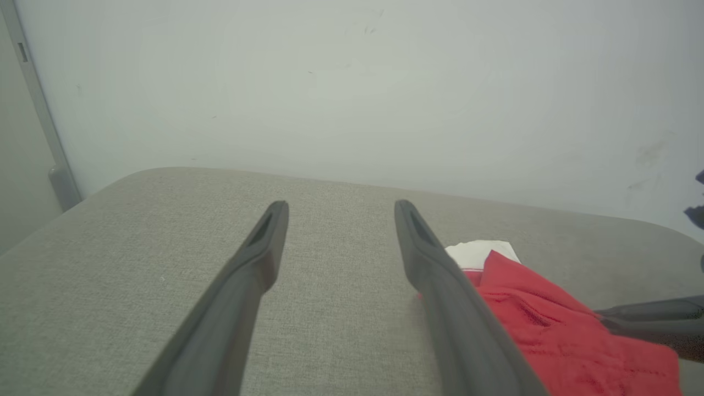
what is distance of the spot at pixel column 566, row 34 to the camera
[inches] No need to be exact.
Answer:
~20 inches.
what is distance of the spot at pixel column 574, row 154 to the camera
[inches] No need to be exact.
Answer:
~24 inches.
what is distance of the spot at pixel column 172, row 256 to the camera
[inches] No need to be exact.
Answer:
~11 inches.
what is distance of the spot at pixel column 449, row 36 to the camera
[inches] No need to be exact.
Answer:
~20 inches.
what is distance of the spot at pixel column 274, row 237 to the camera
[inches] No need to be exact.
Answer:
~3 inches.
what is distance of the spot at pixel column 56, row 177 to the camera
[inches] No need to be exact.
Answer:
~25 inches.
